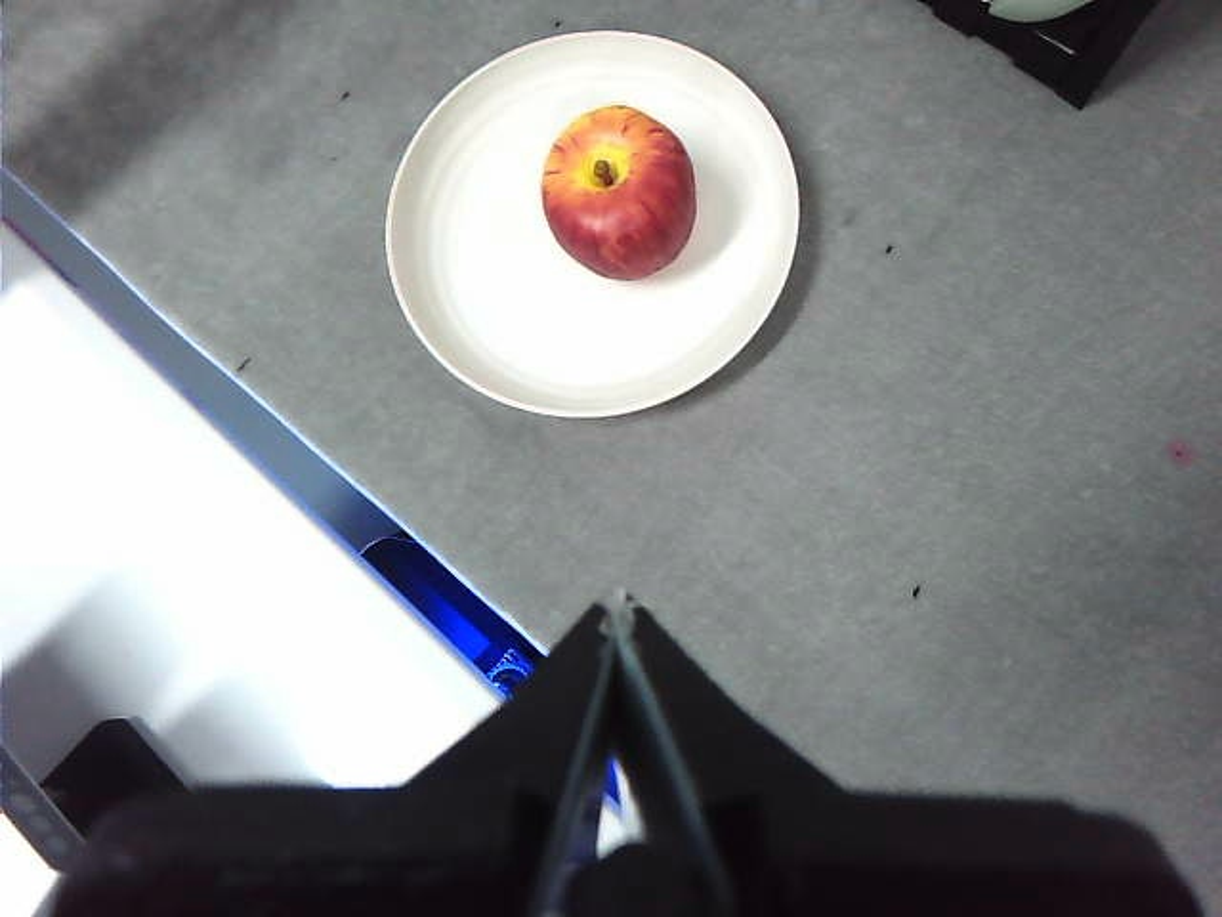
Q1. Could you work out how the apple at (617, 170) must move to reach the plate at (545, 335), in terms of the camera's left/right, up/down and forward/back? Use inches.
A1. 1.4 inches left, then 2.6 inches down, then 1.9 inches forward

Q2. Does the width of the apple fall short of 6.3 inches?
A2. yes

